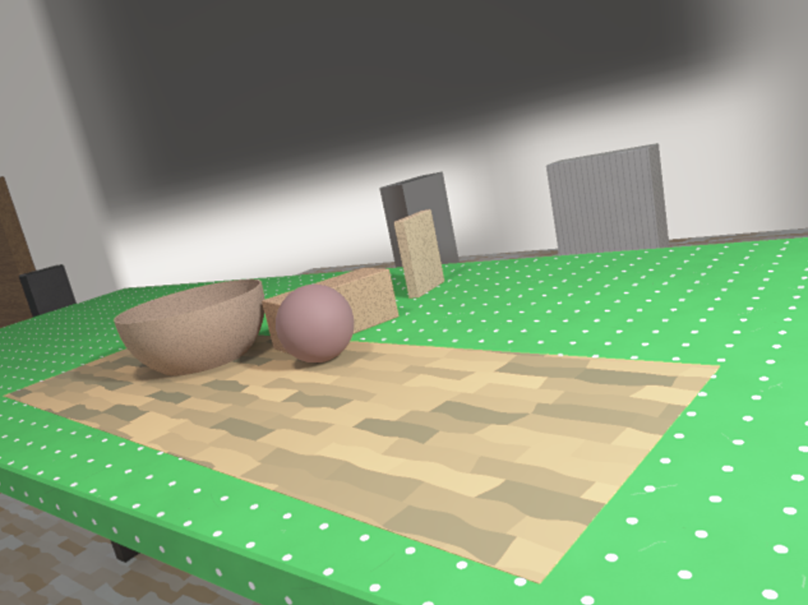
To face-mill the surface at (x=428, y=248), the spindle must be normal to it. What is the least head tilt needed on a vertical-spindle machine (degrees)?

90

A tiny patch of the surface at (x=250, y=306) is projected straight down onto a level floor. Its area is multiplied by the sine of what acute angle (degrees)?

7

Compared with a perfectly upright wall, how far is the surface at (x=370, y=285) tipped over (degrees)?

0

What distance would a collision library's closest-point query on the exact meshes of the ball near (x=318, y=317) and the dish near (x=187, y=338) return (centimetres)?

5.0

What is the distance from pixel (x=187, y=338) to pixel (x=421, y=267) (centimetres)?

27.4

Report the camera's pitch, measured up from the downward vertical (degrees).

77

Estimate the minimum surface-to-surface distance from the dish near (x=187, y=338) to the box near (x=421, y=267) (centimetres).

15.6

